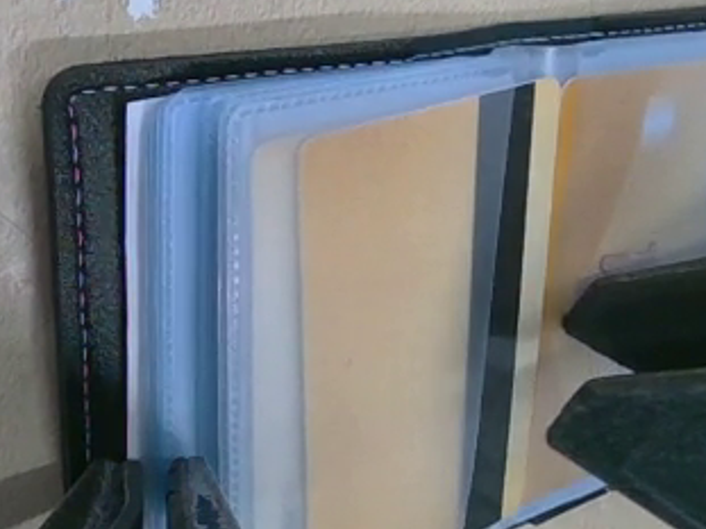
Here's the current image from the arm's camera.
the surface at (450, 368) to the surface at (39, 121) straight line = 8.4 centimetres.
the surface at (298, 5) to the surface at (214, 162) straight line = 2.8 centimetres.
the surface at (623, 421) to the surface at (664, 418) straight line = 0.6 centimetres.
the surface at (623, 421) depth value = 15.2 centimetres.
depth of the surface at (450, 368) = 17.3 centimetres.
farther object (the surface at (298, 5) | the surface at (466, 459)) = The surface at (466, 459).
the surface at (39, 121) z-depth = 12.6 centimetres.
camera range to the surface at (664, 418) = 15.1 centimetres.
